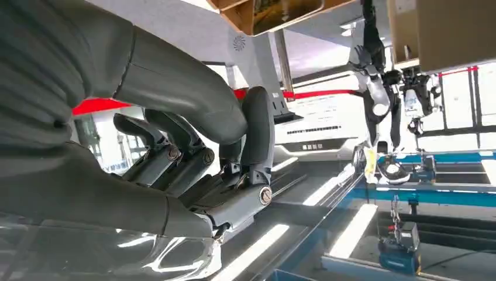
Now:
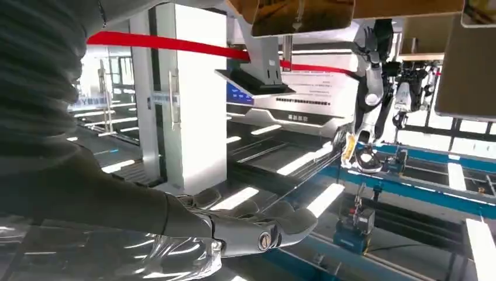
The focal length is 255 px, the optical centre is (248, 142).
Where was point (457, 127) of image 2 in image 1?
[478, 123]
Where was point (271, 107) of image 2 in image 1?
[284, 141]
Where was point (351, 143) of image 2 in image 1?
[371, 156]
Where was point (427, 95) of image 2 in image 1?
[436, 96]
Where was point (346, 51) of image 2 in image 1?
[344, 74]
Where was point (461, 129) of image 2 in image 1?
[484, 123]
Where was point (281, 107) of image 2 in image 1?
[293, 139]
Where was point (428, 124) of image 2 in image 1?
[447, 126]
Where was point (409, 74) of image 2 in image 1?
[412, 81]
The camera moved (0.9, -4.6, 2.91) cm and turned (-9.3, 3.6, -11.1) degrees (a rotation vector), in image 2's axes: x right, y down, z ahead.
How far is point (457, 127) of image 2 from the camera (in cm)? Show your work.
In image 1: (478, 123)
Lens distortion: small
Without the rotation = (478, 123) rotated by (9.3, -3.6, 11.1) degrees = (456, 125)
Parallax in y = 125 - 127 = -2 px, too small to triangulate
Depth ≈ 662.9 cm
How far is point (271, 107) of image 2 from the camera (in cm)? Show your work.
In image 1: (284, 141)
Lens distortion: small
Without the rotation = (284, 141) rotated by (9.3, -3.6, 11.1) degrees = (272, 105)
Parallax in y = 105 - 107 = -2 px, too small to triangulate
Depth ≈ 866.1 cm
